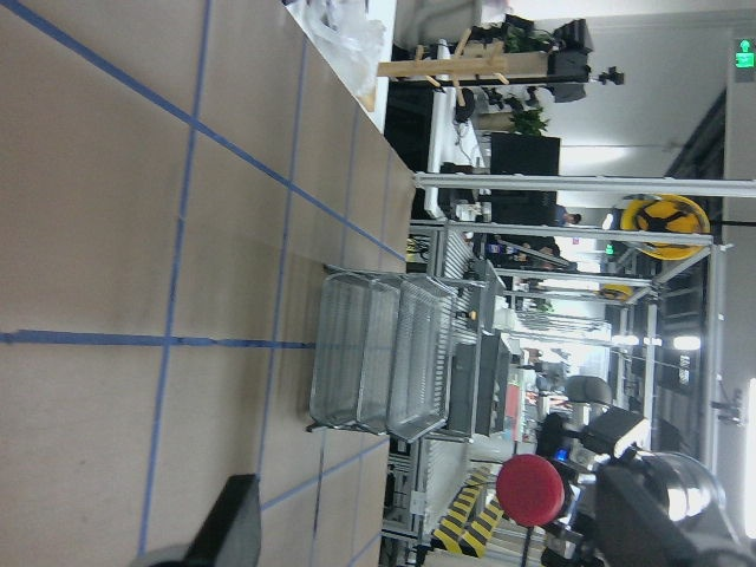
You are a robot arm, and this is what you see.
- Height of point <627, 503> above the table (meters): 0.403
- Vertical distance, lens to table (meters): 0.383
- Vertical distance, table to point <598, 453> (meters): 0.425
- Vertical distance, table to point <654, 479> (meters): 0.468
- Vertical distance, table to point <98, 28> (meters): 0.000
